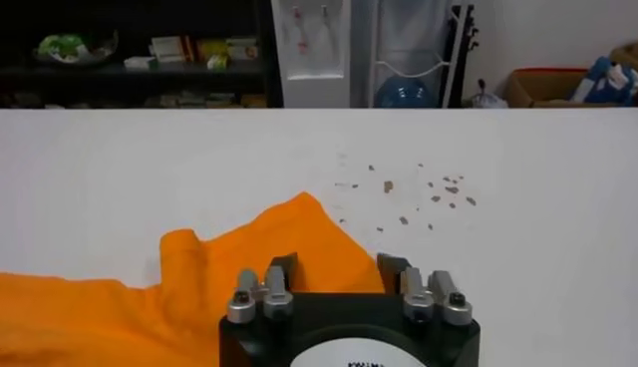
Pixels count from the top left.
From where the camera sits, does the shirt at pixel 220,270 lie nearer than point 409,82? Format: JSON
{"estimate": true}
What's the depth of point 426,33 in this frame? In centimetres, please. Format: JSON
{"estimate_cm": 154.4}
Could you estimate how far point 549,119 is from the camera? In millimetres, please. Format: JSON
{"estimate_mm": 371}
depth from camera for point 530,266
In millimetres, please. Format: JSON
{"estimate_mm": 223}
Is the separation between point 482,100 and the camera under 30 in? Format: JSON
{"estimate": false}
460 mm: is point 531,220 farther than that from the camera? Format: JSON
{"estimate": false}
